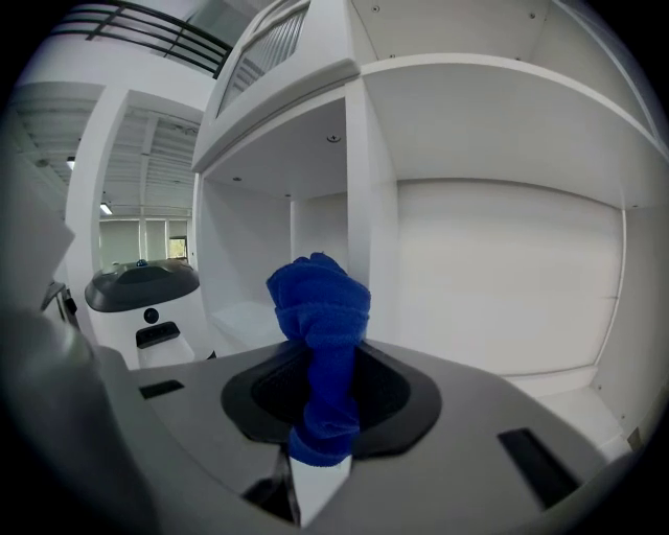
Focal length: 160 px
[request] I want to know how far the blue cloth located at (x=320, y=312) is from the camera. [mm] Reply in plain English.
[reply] The camera is separated from the blue cloth located at (x=320, y=312) by 87 millimetres.
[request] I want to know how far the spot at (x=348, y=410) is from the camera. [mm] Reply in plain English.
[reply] The camera is separated from the spot at (x=348, y=410) by 83 millimetres.
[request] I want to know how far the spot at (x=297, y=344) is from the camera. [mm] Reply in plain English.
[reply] The camera is separated from the spot at (x=297, y=344) by 90 millimetres.
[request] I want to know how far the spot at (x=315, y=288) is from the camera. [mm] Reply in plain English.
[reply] The camera is separated from the spot at (x=315, y=288) by 94 millimetres.
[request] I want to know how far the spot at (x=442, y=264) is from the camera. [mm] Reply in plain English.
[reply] The camera is separated from the spot at (x=442, y=264) by 288 millimetres.
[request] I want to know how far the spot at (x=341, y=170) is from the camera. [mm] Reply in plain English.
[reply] The camera is separated from the spot at (x=341, y=170) by 233 millimetres.
